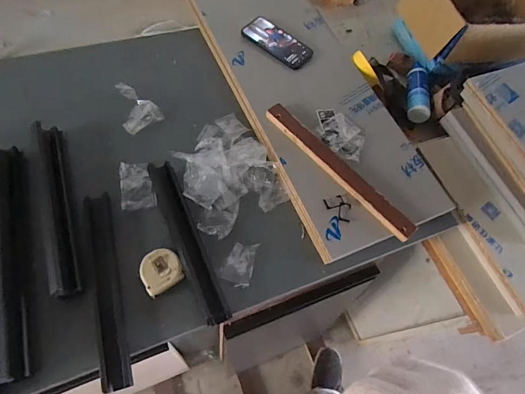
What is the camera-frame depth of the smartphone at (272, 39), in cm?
84.0
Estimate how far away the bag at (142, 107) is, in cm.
75.4
